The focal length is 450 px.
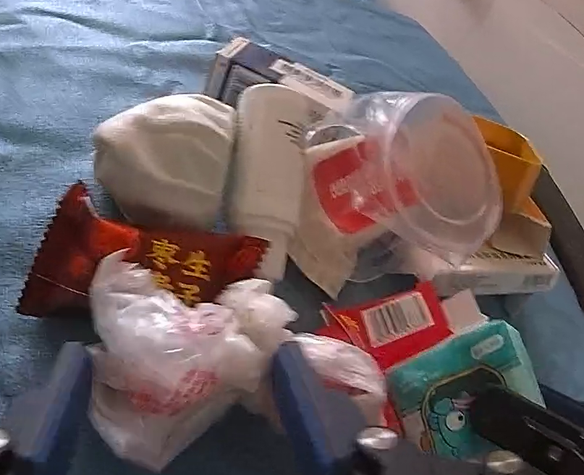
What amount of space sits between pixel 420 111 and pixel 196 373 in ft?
0.354

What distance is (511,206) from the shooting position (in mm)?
224

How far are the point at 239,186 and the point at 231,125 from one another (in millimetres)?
23

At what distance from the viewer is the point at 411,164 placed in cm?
13.8

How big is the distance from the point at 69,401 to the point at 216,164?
0.309 ft

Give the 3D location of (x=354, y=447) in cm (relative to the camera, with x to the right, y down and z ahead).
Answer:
(1.3, 3.9, 7.7)

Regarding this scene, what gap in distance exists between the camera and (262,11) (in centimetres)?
36.1

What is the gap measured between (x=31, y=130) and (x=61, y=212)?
8.1cm

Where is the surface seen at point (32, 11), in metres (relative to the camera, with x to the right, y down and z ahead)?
(-0.165, -0.156, 0.233)

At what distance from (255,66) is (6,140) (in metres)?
0.130

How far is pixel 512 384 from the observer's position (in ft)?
0.492

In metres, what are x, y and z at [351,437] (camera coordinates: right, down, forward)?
(0.013, 0.038, 0.080)

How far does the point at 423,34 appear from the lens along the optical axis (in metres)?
0.546

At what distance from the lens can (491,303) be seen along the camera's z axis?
0.252 meters

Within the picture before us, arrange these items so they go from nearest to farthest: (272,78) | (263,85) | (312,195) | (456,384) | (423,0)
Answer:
(456,384) → (263,85) → (312,195) → (272,78) → (423,0)

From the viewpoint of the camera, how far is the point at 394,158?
13.6 centimetres

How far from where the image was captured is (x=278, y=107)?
16.9 cm

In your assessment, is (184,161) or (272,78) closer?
(184,161)

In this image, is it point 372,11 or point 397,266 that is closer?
point 397,266

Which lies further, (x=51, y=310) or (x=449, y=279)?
(x=449, y=279)

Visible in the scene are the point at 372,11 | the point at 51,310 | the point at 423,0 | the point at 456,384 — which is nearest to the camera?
the point at 51,310

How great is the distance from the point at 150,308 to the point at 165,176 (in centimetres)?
5.3

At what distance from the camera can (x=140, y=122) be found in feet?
0.446
